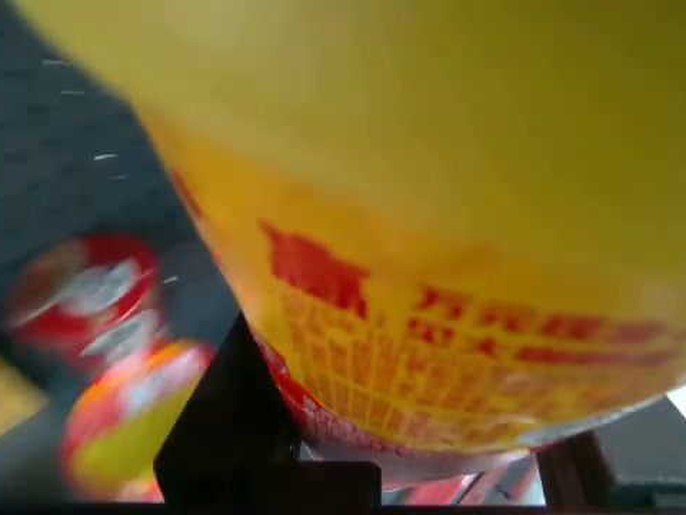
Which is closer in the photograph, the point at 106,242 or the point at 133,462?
the point at 133,462

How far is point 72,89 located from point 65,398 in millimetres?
246

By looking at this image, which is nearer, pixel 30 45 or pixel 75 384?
pixel 30 45

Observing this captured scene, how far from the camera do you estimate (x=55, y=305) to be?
1.092 feet

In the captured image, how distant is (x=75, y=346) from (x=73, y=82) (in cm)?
17.8

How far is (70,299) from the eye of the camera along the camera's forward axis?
0.337m

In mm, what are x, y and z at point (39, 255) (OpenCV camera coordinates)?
(-229, -2, 364)

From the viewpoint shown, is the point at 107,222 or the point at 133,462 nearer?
the point at 133,462

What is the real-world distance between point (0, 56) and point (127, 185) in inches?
4.74

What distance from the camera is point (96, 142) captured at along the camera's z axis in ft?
1.159

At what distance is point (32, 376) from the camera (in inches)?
14.77

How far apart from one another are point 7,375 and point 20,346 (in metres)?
0.022

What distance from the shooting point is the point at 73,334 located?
0.318m

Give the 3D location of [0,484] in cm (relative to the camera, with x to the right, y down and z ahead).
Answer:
(-25.1, 16.7, 35.4)

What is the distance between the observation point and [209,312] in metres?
0.459

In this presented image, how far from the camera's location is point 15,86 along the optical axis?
0.301 m

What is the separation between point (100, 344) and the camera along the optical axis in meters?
0.337

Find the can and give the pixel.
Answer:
(486, 215)
